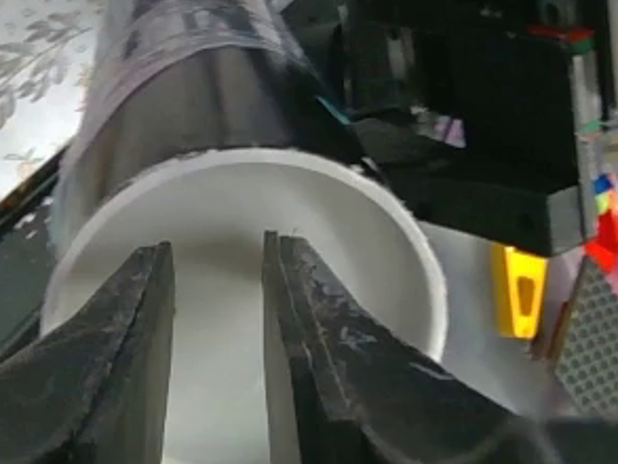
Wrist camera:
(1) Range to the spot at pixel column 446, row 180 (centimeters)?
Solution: The camera is 27.1 cm from the spot at pixel column 446, row 180.
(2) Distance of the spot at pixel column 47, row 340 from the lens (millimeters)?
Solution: About 95 mm from the camera.
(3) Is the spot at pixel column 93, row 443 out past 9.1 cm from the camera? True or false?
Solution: False
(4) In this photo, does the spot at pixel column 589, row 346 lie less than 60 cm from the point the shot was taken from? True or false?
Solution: False
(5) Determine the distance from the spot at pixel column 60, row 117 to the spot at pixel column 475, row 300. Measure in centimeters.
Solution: It's about 42.7 cm.
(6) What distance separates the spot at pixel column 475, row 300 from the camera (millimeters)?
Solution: It's 778 mm away.
